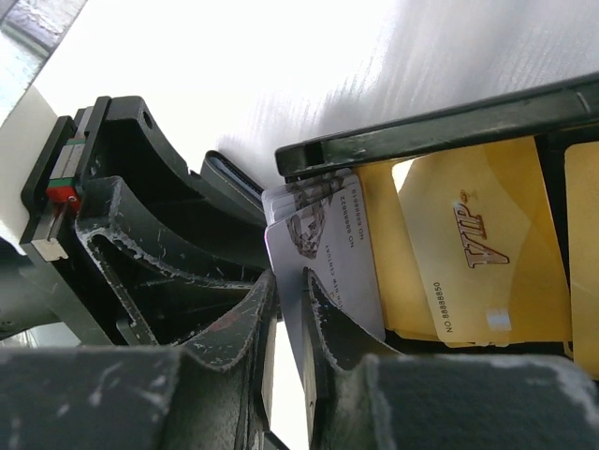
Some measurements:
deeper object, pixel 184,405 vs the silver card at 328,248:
silver card at 328,248
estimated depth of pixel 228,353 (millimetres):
70
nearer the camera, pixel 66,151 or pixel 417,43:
pixel 66,151
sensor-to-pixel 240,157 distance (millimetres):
247
